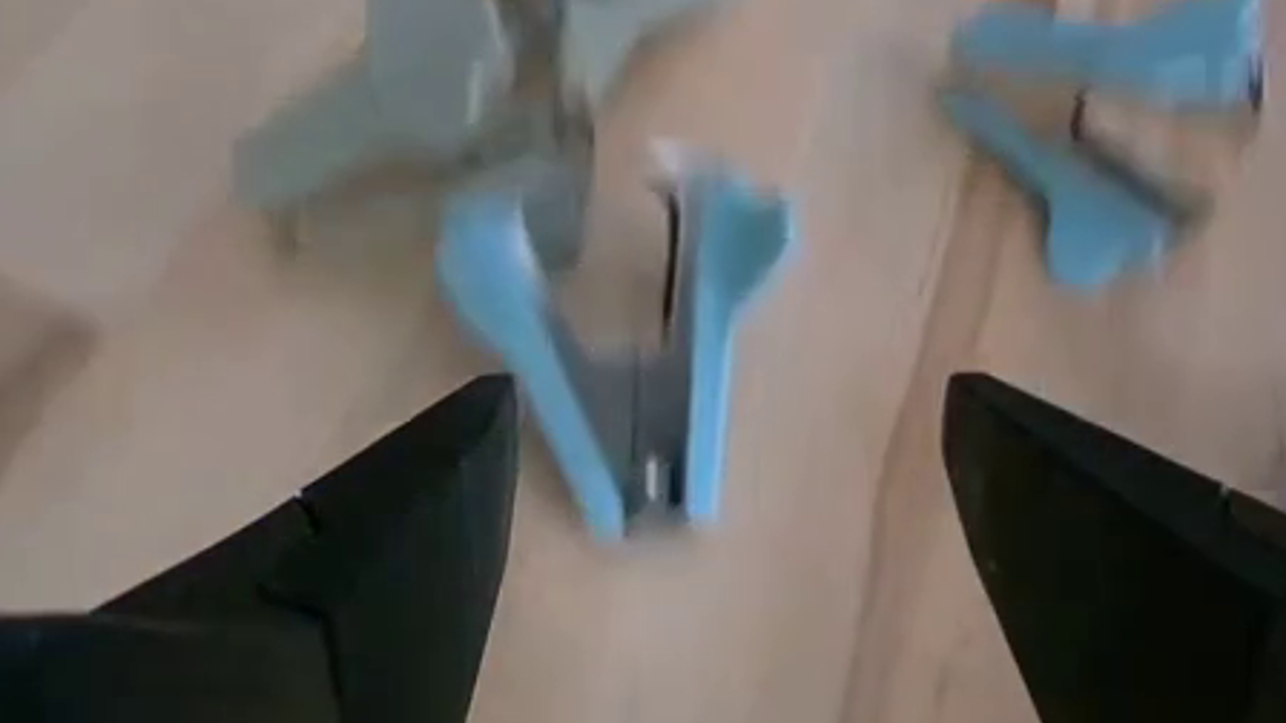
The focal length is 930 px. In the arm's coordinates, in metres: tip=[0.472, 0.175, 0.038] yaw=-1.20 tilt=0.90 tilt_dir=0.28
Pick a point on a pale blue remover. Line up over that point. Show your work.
Pale blue remover: at (641, 365)
Spot straight below the gripper: (706, 481)
Offset right in the image ≈ -0.010 m
Offset up in the image ≈ 0.016 m
Image right, in the arm's axes = (cos(yaw), sin(yaw)) = (cos(-1.20), sin(-1.20)) = (0.362, -0.932)
Image up, in the arm's axes = (-sin(yaw), cos(yaw)) = (0.932, 0.362)
Move = offset right × image right + offset up × image up = -0.010 × (0.362, -0.932) + 0.016 × (0.932, 0.362) = (0.011, 0.015) m
New position = tip + move = (0.472, 0.175) + (0.011, 0.015) = (0.483, 0.190) m
Length of the move = √(0.011² + 0.015²) = 0.019 m
Lined up already (within 0.02 m)? 0.019 < 0.02, so yes
